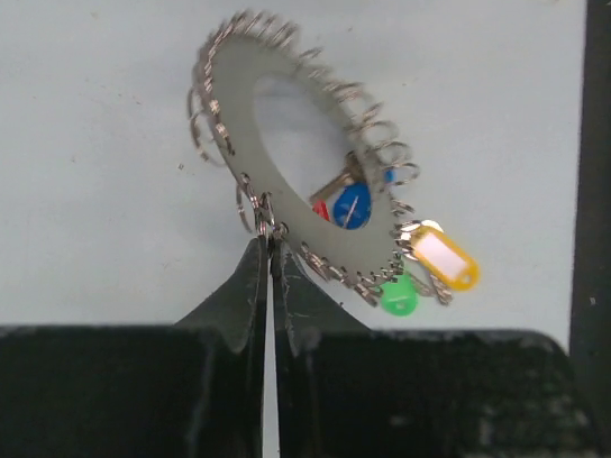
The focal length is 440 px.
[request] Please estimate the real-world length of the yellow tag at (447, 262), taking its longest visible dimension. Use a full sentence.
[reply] In real life, the yellow tag at (447, 262) is about 0.048 m long.
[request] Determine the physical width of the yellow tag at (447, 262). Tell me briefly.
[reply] The yellow tag at (447, 262) has a width of 0.023 m.
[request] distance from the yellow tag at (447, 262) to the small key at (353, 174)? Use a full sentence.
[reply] A straight line from the yellow tag at (447, 262) to the small key at (353, 174) would be 0.078 m long.
